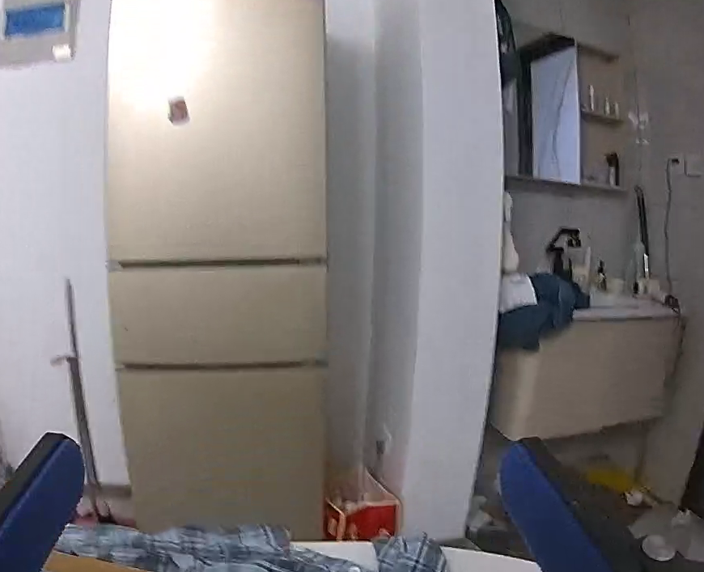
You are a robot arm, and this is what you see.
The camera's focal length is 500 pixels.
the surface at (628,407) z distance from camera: 1.52 m.
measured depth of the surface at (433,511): 1.44 m.
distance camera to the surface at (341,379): 1.76 m.
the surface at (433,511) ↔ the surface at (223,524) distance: 0.65 m.
